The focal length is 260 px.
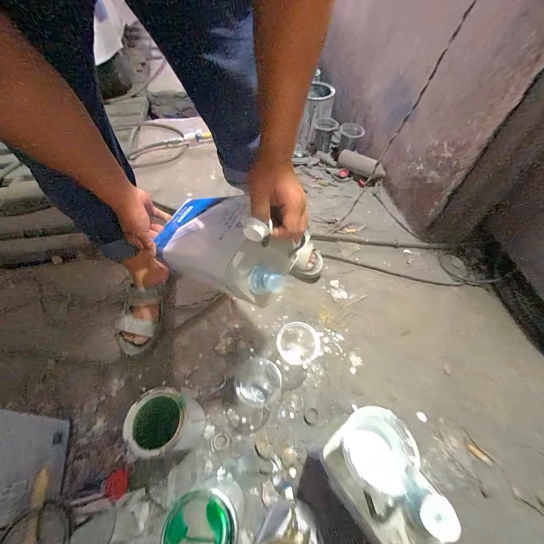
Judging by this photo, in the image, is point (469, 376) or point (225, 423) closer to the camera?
point (225, 423)

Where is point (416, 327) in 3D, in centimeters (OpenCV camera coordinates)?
(40.4, 15.6, 72.3)

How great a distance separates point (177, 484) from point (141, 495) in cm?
7.1

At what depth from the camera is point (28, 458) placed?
454 mm

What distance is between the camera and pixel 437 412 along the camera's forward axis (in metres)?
0.59

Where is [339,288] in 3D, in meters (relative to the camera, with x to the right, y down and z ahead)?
(0.198, 0.048, 0.760)

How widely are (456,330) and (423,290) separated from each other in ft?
0.43

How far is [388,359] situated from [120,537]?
659 millimetres

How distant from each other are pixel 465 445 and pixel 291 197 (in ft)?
2.08

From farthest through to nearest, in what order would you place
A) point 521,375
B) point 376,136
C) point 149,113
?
point 149,113 > point 376,136 > point 521,375

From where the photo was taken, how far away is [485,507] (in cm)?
49.6

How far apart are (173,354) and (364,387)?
0.47m

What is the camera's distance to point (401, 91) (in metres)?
0.88

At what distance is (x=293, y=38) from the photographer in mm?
285

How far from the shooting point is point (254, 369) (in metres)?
0.62

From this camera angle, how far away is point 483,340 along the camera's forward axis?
70.0 cm

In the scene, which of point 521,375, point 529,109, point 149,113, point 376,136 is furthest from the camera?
point 149,113

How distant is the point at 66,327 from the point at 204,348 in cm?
32.9

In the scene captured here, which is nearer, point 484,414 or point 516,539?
point 516,539

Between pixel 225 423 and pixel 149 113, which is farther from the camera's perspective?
pixel 149 113

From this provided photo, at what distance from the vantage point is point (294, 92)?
1.020 feet

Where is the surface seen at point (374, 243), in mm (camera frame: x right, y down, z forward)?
(340, -94, 855)

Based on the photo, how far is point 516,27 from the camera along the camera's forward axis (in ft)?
1.65
